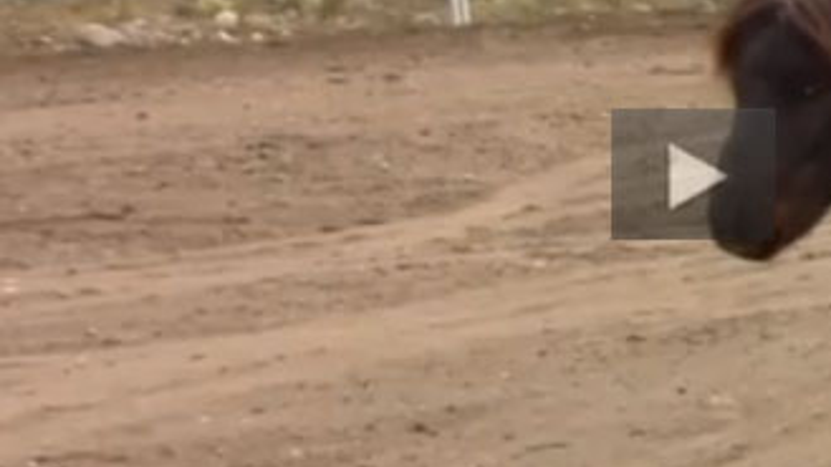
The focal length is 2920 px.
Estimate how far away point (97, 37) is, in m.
16.984
